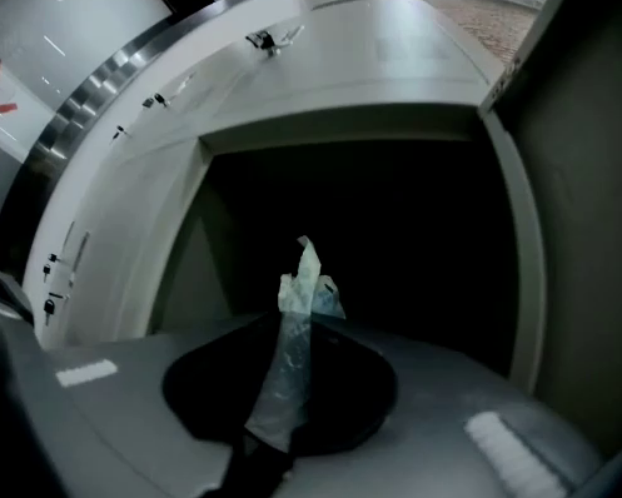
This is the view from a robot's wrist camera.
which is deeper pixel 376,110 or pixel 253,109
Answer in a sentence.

Ranking pixel 376,110 and pixel 253,109 by depth, the farther comes out as pixel 253,109.

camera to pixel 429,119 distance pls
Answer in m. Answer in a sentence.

Pixel 429,119 is at a depth of 0.097 metres.

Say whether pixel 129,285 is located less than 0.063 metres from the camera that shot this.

Nope.

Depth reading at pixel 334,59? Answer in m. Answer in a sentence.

In this image, the depth of pixel 334,59 is roughly 0.131 metres.

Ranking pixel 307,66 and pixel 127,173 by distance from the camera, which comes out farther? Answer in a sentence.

When pixel 307,66 and pixel 127,173 are compared by camera distance, the farther is pixel 127,173.

